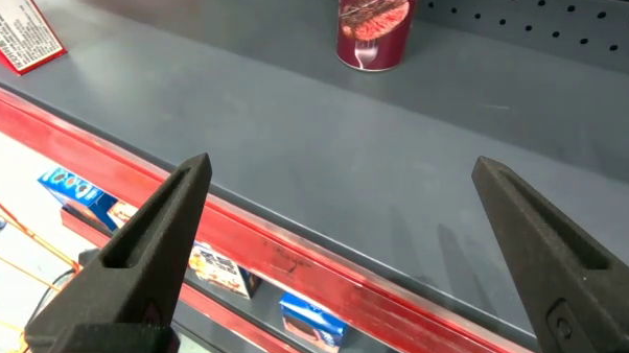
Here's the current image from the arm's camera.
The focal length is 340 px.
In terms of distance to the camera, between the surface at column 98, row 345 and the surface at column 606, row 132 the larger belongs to the surface at column 606, row 132.
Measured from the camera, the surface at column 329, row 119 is 27.2 cm away.
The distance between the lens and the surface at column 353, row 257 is 20.2 cm.
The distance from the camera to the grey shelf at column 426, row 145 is 25.6 cm.
